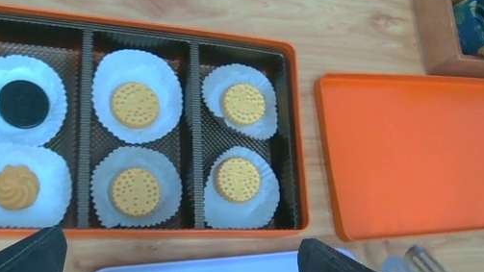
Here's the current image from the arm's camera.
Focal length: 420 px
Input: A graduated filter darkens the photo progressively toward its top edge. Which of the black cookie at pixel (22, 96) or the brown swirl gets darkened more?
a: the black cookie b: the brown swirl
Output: a
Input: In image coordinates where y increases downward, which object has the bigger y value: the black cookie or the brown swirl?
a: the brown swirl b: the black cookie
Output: a
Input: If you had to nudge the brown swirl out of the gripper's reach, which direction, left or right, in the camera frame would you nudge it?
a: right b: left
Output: b
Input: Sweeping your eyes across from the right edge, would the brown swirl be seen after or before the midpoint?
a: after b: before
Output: a
